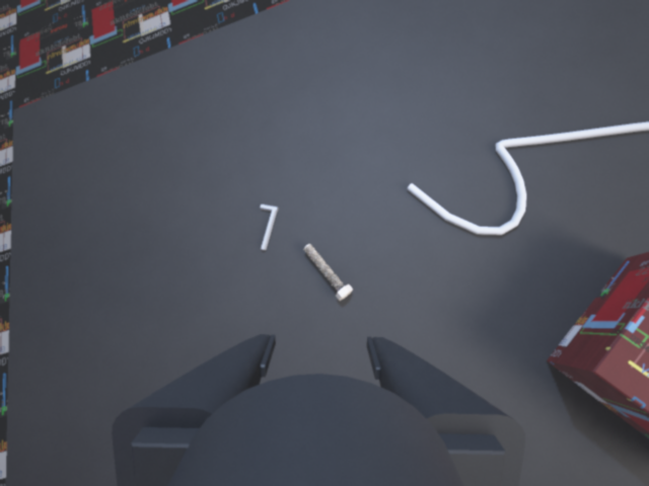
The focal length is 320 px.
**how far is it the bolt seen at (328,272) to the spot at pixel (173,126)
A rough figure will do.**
Approximately 238 mm.

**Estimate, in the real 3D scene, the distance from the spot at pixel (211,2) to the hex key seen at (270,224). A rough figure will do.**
Approximately 1398 mm.

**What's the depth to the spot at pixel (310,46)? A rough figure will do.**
Approximately 341 mm.

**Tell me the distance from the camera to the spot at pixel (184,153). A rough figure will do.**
Approximately 338 mm.

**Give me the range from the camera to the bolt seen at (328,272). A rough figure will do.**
Approximately 270 mm.

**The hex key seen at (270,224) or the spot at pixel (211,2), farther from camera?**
The spot at pixel (211,2).

